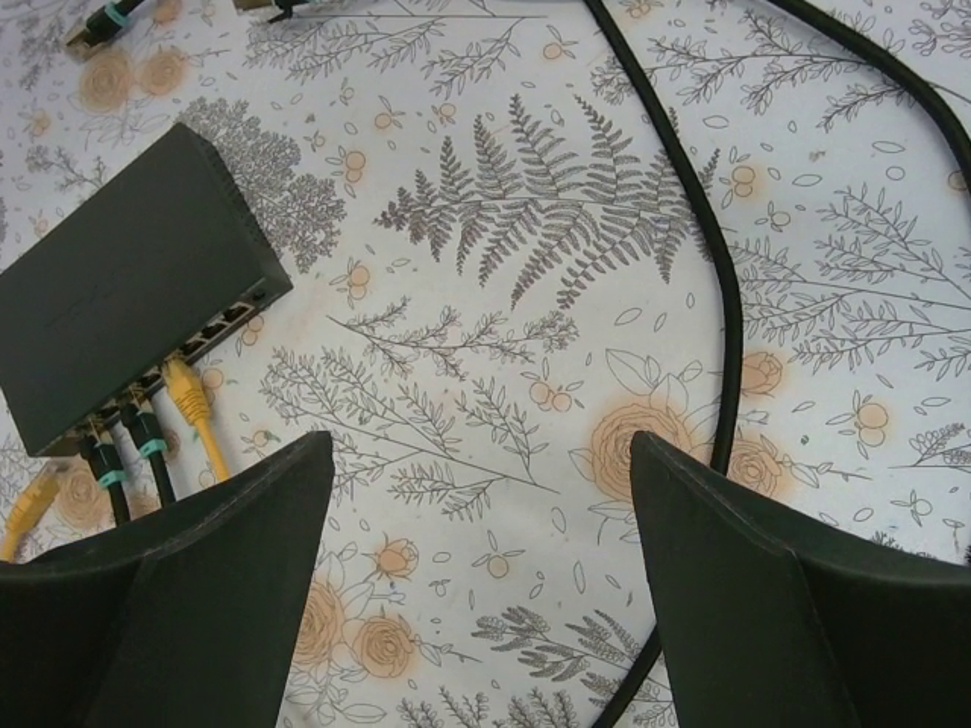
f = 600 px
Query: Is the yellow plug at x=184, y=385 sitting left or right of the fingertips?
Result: left
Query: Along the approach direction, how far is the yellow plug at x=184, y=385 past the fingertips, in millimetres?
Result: 98 millimetres
